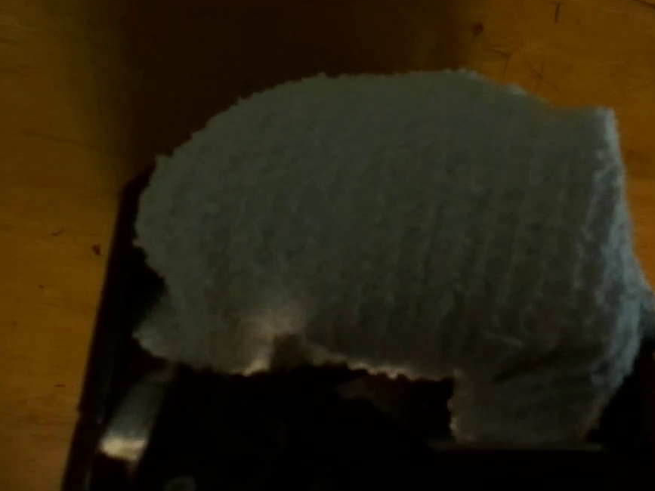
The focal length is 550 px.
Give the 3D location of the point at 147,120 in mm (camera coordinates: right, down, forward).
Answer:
(-73, -51, 228)

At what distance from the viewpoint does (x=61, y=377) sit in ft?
0.829

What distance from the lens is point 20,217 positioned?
23.1cm

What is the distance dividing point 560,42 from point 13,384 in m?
0.286

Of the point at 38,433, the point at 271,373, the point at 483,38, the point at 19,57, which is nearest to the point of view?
the point at 271,373

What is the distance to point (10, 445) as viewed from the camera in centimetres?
25.8

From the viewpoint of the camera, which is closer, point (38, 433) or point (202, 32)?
point (202, 32)

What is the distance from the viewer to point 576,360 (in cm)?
10.6

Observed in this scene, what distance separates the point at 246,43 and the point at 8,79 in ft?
0.298

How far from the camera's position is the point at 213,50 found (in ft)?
0.736

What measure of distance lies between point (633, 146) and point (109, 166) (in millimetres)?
240

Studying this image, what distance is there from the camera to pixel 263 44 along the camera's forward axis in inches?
8.91

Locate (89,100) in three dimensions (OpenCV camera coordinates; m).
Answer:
(-0.093, -0.057, 0.223)

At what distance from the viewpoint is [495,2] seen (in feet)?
0.770

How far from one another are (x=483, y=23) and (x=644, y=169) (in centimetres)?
11.1

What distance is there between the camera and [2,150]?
0.224m

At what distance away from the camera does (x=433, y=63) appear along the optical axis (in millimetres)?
238

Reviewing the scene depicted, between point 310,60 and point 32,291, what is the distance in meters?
0.152

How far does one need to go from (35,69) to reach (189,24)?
2.39 inches

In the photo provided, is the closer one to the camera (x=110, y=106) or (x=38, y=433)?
(x=110, y=106)

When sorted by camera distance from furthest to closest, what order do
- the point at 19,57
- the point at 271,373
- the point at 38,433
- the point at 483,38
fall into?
the point at 38,433
the point at 483,38
the point at 19,57
the point at 271,373

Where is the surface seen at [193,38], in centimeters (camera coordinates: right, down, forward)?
(-5.3, -8.2, 22.2)
